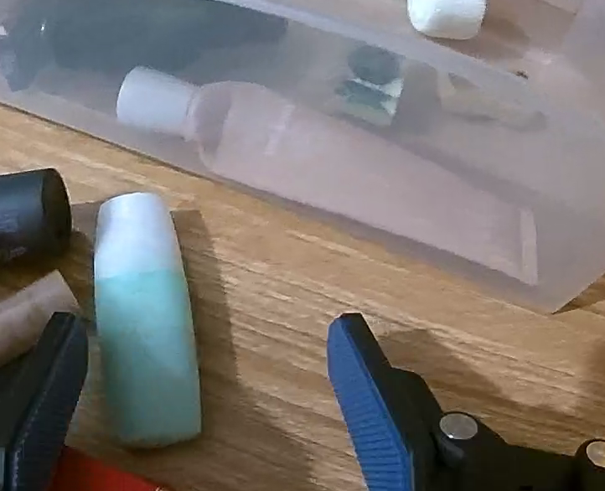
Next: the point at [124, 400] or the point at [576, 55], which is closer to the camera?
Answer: The point at [124, 400]
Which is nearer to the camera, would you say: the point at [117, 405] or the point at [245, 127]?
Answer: The point at [117, 405]
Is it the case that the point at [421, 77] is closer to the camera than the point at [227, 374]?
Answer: Yes
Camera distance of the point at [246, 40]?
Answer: 10.9 centimeters
